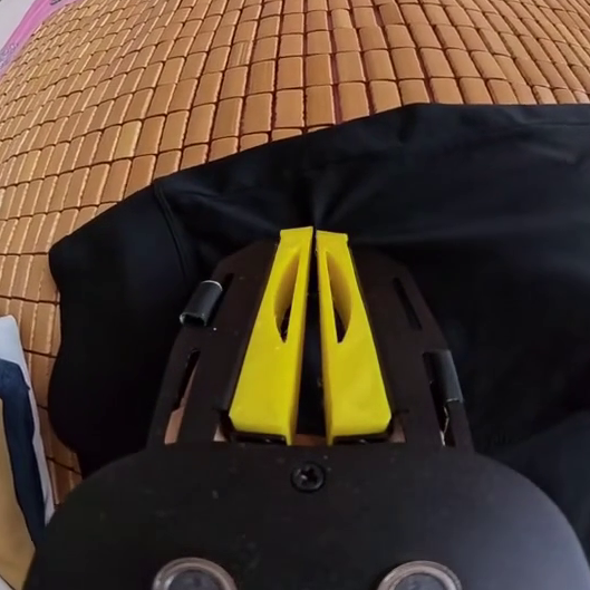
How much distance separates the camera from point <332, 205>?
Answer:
Somewhere near 18.2 centimetres.
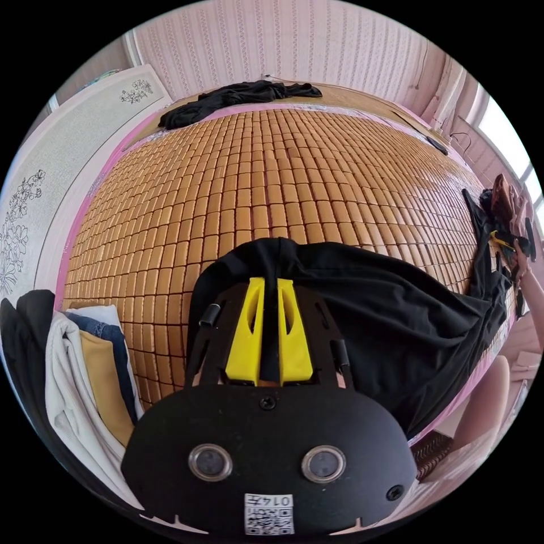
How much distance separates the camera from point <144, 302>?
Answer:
Somewhere near 19.5 centimetres.
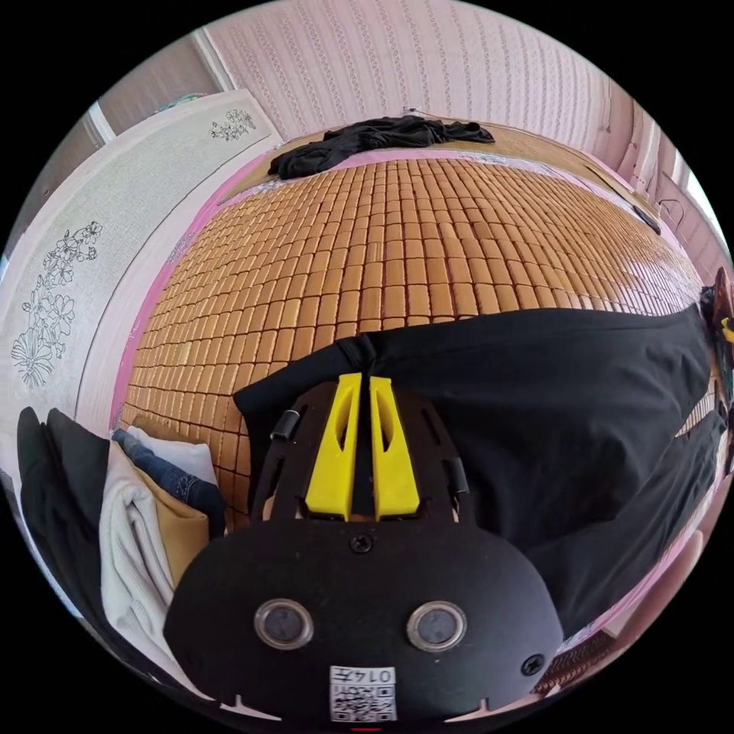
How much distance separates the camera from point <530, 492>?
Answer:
Somewhere near 13.2 centimetres.
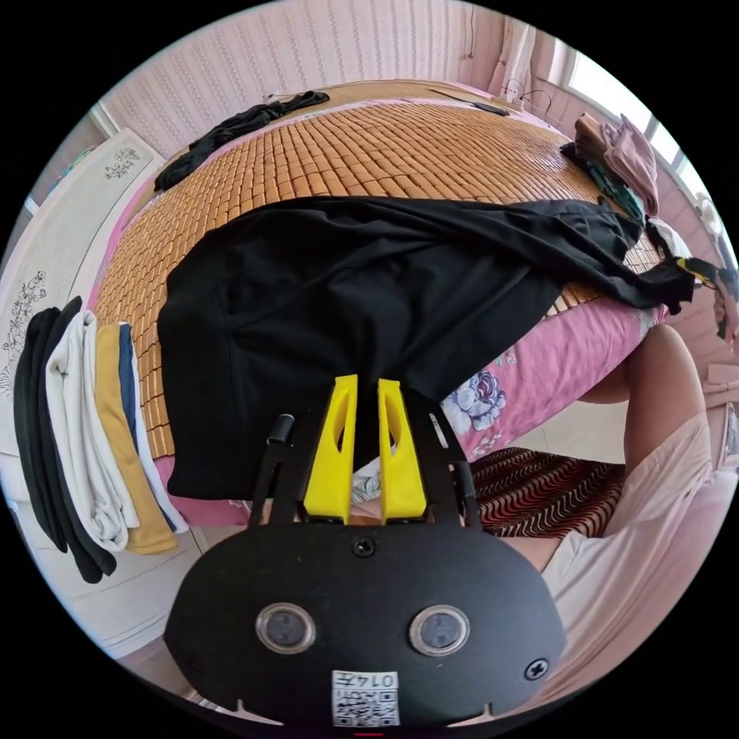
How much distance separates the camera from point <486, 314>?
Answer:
Somewhere near 20.0 centimetres.
